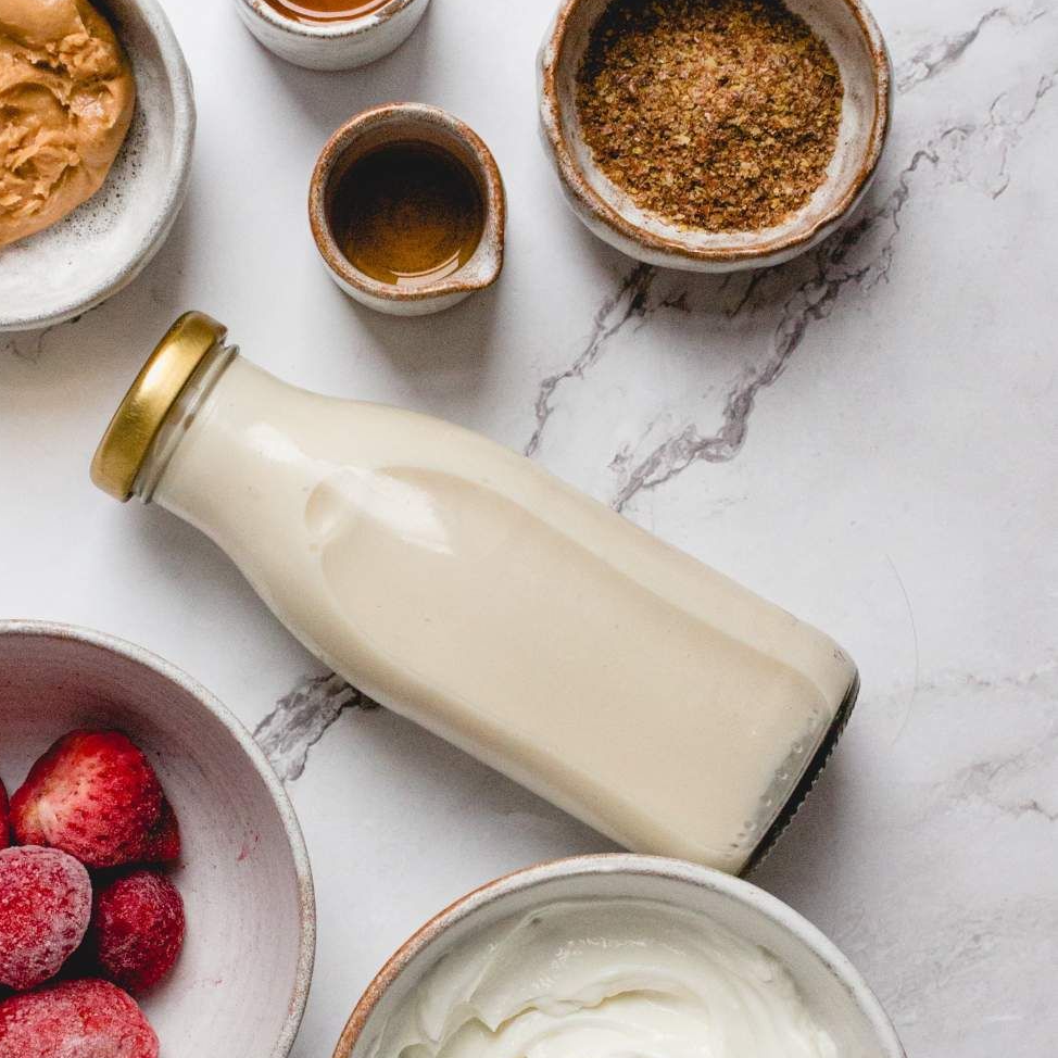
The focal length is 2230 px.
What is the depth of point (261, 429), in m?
0.537
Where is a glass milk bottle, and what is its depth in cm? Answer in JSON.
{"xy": [491, 597], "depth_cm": 53.0}
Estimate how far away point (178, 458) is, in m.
0.539
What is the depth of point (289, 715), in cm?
57.7
